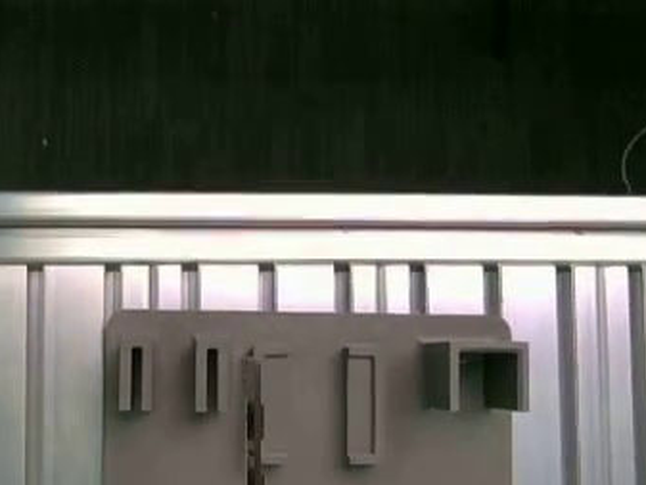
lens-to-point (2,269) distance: 36.6 cm
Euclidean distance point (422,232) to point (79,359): 19.0 cm
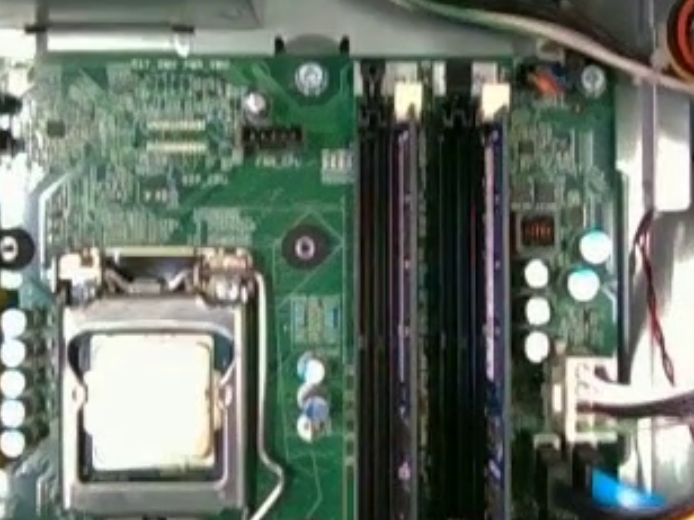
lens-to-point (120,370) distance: 22.5 cm
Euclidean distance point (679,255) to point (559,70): 6.4 cm
